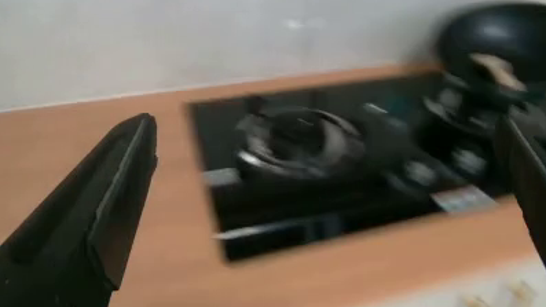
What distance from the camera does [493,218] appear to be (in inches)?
24.40

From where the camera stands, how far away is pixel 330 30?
3.152ft

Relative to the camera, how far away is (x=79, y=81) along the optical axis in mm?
877

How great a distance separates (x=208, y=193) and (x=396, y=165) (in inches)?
11.75

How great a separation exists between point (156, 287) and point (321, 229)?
0.219 m

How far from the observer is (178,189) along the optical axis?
66.9cm

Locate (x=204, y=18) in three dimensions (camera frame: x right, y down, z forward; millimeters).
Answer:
(-133, -261, 869)

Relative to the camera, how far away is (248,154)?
0.734 m

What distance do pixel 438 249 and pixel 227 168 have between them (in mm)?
330

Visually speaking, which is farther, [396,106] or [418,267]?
[396,106]

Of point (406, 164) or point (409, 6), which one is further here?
point (409, 6)

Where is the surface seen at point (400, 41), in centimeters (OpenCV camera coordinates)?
(30.0, -26.1, 102.8)

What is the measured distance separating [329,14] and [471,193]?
19.01 inches

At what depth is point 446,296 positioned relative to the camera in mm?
569

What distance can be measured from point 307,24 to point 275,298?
0.609 metres

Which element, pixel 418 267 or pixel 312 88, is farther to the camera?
pixel 312 88

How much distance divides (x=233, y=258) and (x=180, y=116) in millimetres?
365

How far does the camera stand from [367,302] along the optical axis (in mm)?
517

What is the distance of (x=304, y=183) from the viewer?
67.4cm

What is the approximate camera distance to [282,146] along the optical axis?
73.1 centimetres

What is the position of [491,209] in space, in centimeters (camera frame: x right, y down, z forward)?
(31.6, 8.2, 63.3)
